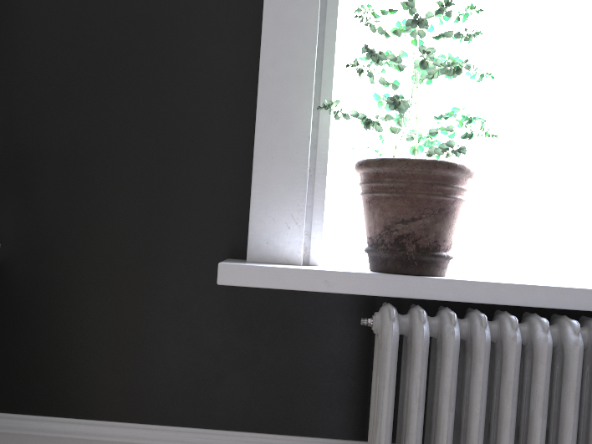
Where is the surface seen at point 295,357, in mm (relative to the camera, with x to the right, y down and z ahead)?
(-2, 459, 2503)

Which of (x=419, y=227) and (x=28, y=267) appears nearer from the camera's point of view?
(x=419, y=227)

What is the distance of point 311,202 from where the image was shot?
7.94 ft

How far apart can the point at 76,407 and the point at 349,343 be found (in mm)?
963

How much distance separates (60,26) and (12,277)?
873mm

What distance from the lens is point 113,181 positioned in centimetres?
251

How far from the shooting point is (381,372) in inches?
84.1

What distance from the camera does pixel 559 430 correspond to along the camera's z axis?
2.15m

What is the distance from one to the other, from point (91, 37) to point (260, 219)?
863mm

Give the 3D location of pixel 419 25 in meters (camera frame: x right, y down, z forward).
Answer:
(0.35, -0.56, 2.15)

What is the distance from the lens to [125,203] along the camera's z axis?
8.22ft

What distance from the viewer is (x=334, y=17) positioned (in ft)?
7.90

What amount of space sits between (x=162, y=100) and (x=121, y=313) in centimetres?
74

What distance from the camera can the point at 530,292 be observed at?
7.26 ft

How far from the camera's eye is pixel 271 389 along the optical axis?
2.50 meters

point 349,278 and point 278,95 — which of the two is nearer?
point 349,278

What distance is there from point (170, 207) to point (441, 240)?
910 mm

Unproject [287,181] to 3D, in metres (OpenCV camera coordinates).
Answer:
(-0.03, -0.13, 2.37)

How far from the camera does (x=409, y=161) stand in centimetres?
217

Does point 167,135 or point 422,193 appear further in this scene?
point 167,135

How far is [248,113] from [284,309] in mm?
676
